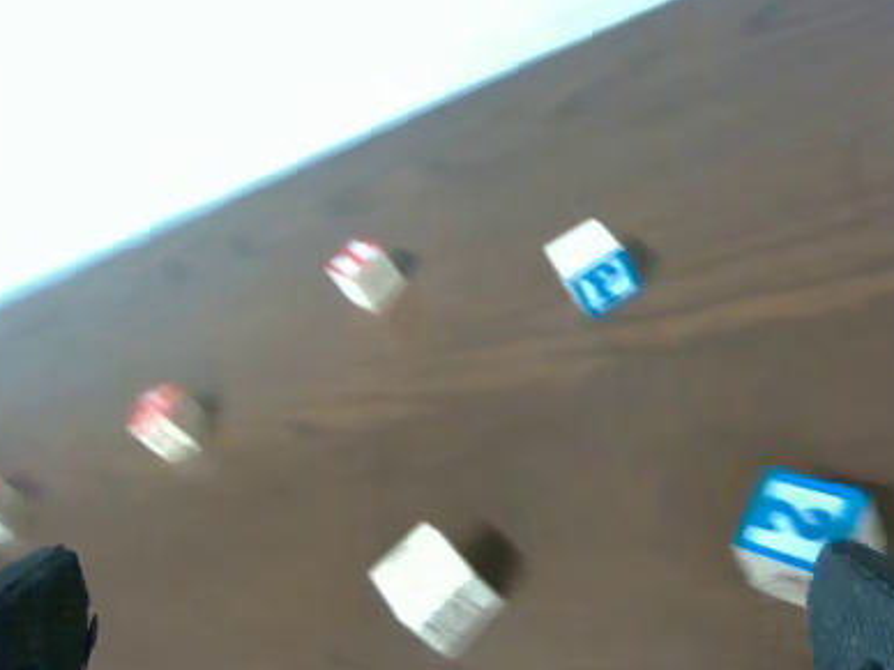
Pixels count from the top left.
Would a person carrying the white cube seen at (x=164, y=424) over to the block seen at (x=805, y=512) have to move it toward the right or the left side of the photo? Right
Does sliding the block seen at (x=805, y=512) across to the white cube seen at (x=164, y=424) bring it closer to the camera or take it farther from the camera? Farther
